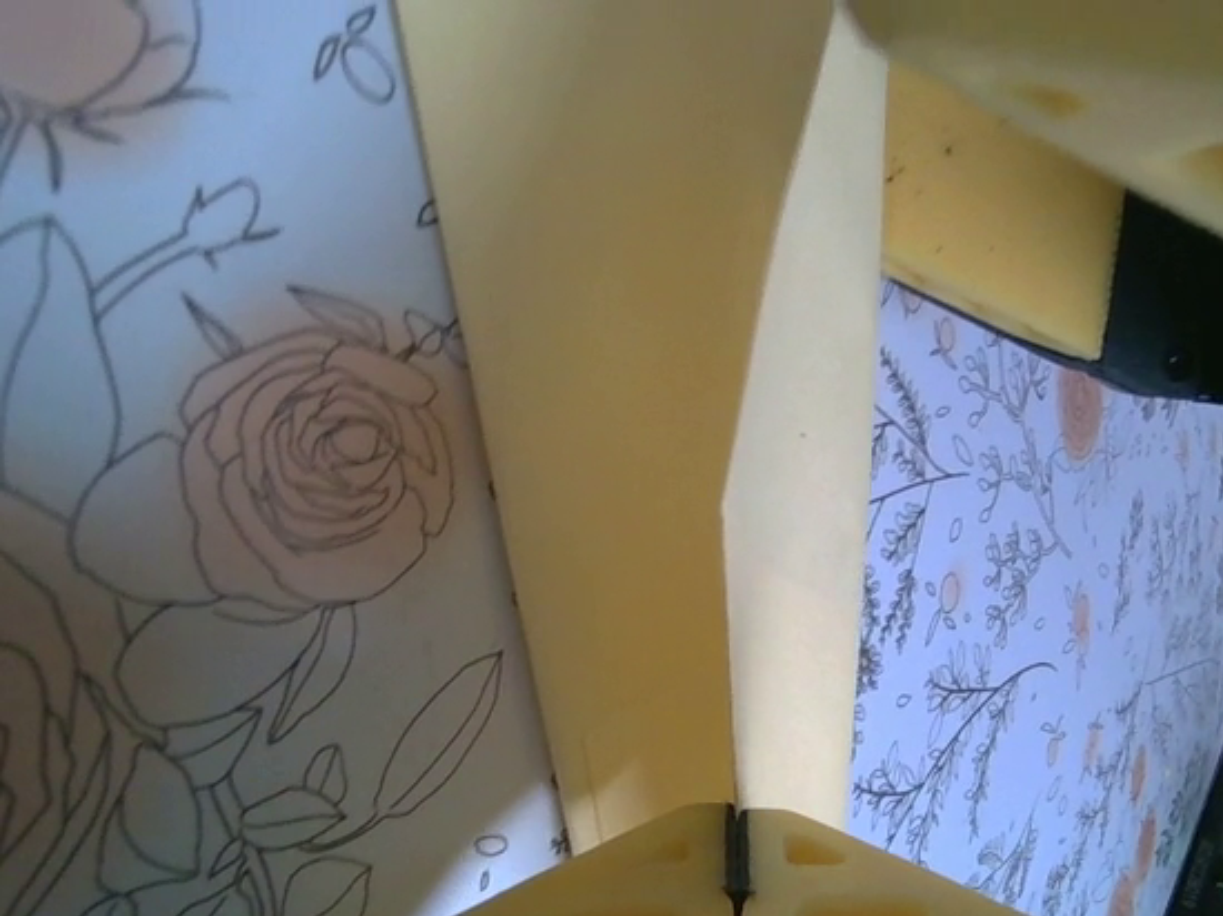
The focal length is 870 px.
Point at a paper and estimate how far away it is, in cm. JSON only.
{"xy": [639, 267], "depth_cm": 7.7}
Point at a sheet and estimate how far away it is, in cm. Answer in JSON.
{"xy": [1070, 543], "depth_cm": 24.9}
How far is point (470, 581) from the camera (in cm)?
9.5
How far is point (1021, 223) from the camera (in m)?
0.132
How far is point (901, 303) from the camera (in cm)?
16.5
